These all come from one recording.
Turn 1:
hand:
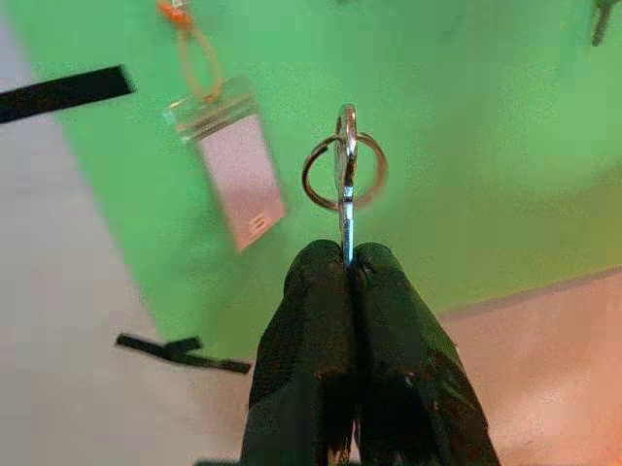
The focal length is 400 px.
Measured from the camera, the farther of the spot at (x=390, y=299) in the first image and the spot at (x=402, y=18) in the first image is the spot at (x=402, y=18) in the first image.
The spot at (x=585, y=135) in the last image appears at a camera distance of 314 mm.
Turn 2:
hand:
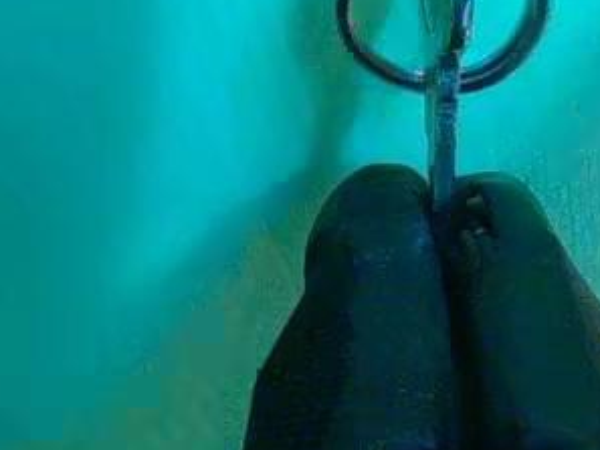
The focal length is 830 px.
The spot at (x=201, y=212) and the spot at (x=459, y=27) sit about 36 mm from each other.
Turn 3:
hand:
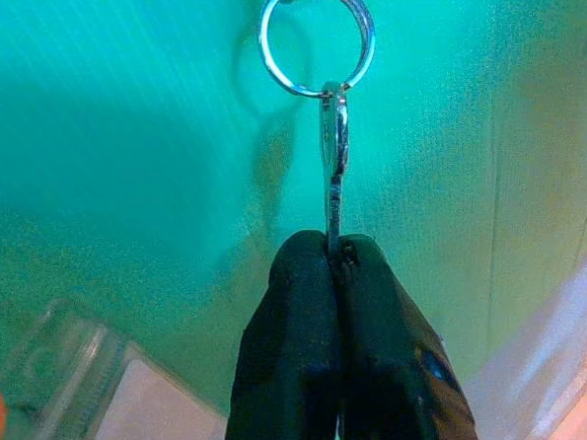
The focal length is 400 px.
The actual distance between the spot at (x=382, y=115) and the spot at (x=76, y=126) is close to 82 mm.
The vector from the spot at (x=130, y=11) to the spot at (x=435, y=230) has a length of 135 mm.
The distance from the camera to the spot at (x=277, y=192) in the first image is 287 mm.
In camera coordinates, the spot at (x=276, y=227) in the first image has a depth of 304 mm.
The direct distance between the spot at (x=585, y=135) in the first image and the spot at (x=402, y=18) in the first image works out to 182 mm.
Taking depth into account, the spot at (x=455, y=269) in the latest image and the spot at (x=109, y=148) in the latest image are 164 mm apart.
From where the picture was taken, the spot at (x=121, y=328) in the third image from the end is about 335 mm away.
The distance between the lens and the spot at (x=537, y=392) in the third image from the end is 508 mm.
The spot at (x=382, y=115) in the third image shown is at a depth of 121 mm.
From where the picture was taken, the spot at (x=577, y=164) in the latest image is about 224 mm away.
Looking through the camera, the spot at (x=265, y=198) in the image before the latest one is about 99 mm away.
